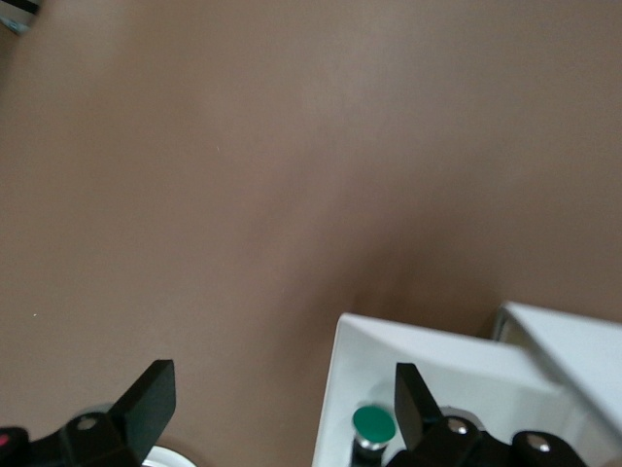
Operator: Estimate how far from the lens the green cap @ x=373, y=425 is. (in inches) Round it.
Robot: Roughly 13in
Operator: What's the straight distance from the green cap @ x=373, y=425 over to the spot at pixel x=45, y=190? (in inches) Round it.
Robot: Roughly 17in
Operator: how far apart the spot at pixel x=275, y=17 and the spot at pixel x=20, y=214
(in inches) Round it.
Robot: Roughly 15in
Operator: What's the depth of the spot at pixel x=335, y=303 in this frame? (in inches) Round it.
Robot: Roughly 16in
Operator: What is the true 3D distance from the spot at pixel x=308, y=427 to the spot at pixel x=269, y=369? (in inches) Round it.
Robot: Roughly 3in
Operator: What's the z-distance of the spot at pixel x=20, y=214 from the camera? (in inches) Round it.
Robot: Roughly 17in
